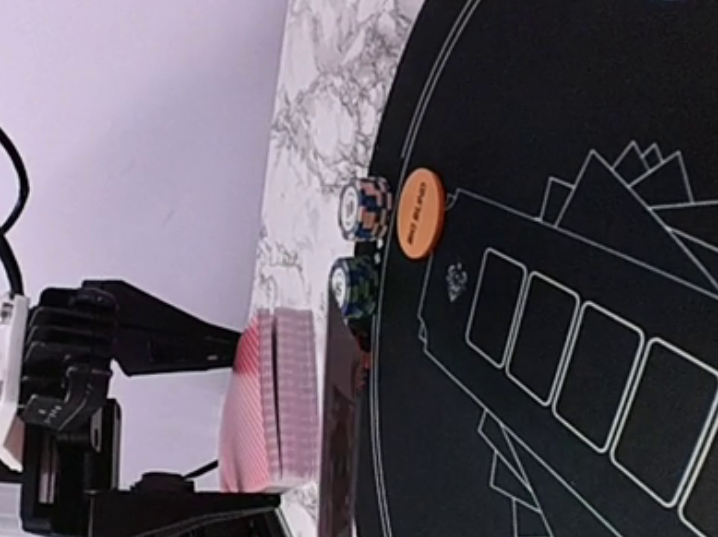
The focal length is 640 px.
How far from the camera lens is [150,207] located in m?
0.73

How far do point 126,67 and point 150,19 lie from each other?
0.205 ft

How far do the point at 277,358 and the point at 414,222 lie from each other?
0.15 m

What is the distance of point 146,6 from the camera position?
66.3 cm

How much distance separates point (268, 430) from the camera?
208mm

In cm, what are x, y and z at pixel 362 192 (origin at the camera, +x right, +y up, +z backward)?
(0.2, 4.5, -38.1)

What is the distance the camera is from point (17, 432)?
0.19m

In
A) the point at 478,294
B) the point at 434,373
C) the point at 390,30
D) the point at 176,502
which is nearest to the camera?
the point at 176,502

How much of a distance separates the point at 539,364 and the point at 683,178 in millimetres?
96

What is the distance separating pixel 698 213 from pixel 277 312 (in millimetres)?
146

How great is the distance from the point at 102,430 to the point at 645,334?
0.22 m

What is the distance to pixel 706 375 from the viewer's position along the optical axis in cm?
16.9

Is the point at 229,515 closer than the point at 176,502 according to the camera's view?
No

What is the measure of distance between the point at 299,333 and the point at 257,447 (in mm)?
44

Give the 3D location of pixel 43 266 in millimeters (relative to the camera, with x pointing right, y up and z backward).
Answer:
(-382, 2, -707)

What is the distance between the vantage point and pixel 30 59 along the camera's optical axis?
25.03 inches

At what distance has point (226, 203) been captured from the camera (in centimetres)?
75.8

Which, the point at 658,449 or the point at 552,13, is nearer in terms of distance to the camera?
the point at 658,449

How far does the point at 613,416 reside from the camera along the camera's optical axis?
0.20m

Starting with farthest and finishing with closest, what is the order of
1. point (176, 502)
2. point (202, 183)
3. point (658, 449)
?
point (202, 183) > point (176, 502) > point (658, 449)

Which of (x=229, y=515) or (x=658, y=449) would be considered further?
(x=229, y=515)

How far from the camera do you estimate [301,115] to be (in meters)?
0.59

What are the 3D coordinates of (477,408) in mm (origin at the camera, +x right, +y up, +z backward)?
(54, -64, -283)
